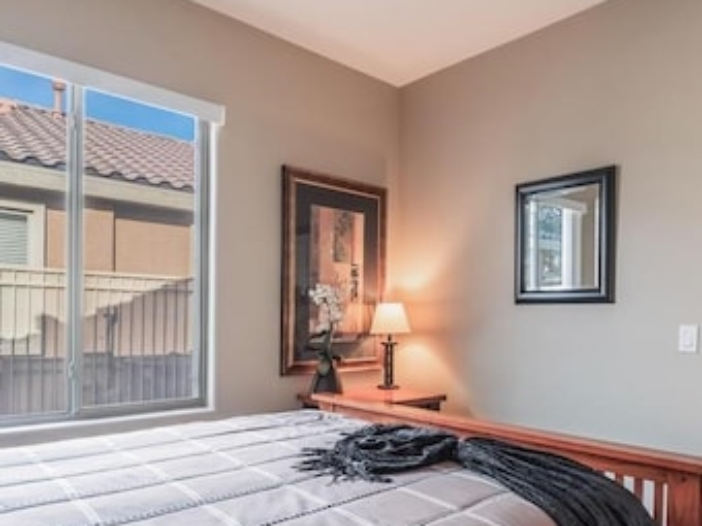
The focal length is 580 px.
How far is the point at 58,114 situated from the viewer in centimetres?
284

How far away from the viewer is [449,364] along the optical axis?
3.53m

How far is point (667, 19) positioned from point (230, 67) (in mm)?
2150

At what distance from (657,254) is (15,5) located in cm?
293

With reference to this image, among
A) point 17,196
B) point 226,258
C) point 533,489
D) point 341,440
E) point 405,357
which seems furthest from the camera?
point 405,357

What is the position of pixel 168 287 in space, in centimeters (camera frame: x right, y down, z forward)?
(-93, 14, 310)

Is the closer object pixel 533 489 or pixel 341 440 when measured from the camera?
pixel 533 489

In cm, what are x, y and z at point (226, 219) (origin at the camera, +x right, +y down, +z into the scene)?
(-65, -21, 320)

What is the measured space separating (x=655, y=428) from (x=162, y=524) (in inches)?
86.9

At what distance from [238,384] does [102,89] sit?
1.56m

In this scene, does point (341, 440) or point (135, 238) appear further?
point (135, 238)

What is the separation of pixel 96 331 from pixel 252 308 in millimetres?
783

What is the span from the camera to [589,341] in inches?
110

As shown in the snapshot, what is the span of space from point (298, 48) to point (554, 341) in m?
2.21

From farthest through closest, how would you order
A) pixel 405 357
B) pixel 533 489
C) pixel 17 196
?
pixel 405 357
pixel 17 196
pixel 533 489

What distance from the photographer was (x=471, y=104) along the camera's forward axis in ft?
11.7

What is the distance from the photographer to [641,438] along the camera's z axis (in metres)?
2.53

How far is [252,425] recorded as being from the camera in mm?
2194

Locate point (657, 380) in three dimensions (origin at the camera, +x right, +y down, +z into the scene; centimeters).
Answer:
(140, 54, 251)

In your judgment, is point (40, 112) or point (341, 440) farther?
point (40, 112)

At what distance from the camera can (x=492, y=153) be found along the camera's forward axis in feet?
11.2

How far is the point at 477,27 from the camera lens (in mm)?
3272

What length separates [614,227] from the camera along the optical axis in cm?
274
